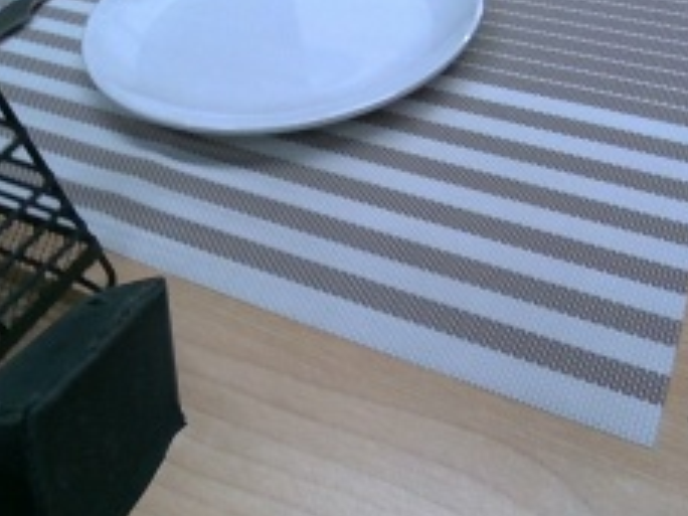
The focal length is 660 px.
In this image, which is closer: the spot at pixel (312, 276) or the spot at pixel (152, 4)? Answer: The spot at pixel (312, 276).
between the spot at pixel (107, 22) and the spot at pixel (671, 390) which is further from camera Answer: The spot at pixel (107, 22).
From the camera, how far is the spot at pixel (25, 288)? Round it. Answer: ~23cm.
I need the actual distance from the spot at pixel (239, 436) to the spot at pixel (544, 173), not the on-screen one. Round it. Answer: ~16cm.
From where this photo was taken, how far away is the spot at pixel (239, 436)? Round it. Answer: ~21cm.
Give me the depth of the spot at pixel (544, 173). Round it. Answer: ~26cm.
